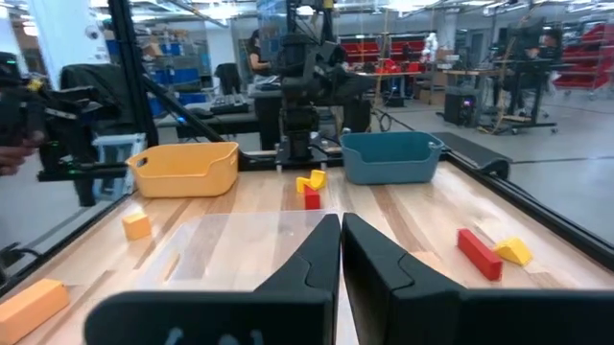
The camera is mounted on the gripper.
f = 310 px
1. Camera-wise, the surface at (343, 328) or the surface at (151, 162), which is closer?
The surface at (343, 328)
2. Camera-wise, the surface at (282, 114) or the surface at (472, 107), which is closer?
The surface at (282, 114)
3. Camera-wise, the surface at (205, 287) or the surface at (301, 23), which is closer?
The surface at (205, 287)
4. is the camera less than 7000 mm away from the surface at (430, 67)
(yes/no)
Yes
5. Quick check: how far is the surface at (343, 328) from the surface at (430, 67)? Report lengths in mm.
4584 mm
